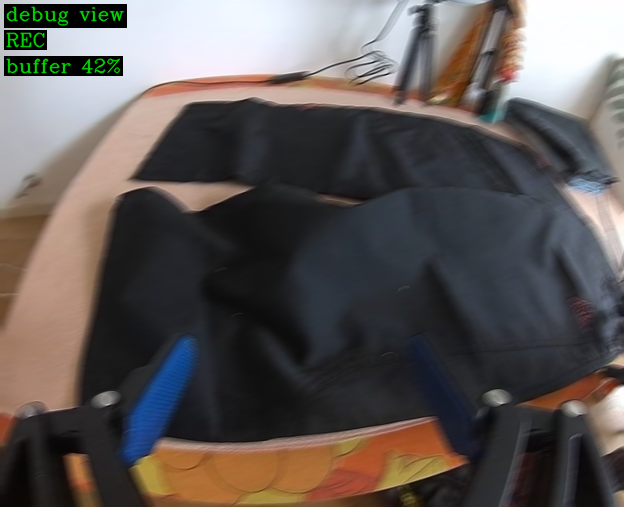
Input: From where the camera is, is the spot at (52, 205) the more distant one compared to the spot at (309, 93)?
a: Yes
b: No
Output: a
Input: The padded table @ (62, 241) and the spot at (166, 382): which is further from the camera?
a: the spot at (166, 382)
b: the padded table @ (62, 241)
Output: b
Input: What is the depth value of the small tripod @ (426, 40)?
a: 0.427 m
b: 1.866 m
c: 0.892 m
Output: a
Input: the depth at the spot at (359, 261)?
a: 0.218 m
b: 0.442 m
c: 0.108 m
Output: a
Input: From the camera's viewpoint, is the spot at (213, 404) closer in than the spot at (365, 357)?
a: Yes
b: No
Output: a
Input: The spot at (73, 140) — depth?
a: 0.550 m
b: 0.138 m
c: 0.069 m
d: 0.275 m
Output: a
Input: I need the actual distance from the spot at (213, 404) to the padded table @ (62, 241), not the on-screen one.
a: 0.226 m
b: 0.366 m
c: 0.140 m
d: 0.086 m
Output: a
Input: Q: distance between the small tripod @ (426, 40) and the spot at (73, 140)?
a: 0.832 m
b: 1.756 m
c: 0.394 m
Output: a
